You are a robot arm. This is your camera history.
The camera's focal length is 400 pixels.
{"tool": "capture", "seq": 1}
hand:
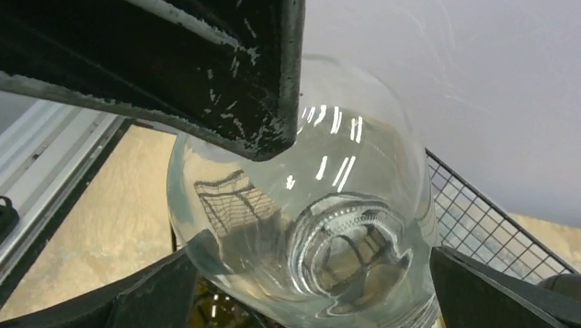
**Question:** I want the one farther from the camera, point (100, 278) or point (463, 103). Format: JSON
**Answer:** {"value": "point (463, 103)"}

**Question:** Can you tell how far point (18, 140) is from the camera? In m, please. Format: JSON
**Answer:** {"value_m": 0.452}

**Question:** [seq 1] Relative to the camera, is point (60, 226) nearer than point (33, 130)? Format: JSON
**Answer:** {"value": true}

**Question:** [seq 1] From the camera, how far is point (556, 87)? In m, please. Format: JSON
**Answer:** {"value_m": 0.413}

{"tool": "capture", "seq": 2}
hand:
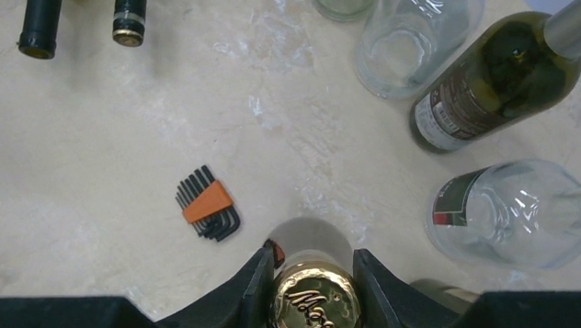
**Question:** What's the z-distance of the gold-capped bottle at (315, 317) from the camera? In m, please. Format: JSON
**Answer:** {"value_m": 0.111}

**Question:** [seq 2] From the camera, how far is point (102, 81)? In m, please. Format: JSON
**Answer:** {"value_m": 0.458}

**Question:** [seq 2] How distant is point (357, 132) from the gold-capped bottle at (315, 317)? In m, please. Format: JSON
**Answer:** {"value_m": 0.356}

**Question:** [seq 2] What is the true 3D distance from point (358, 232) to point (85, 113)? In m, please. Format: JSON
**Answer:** {"value_m": 0.327}

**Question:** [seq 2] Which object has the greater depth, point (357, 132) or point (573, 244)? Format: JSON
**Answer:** {"value": "point (357, 132)"}

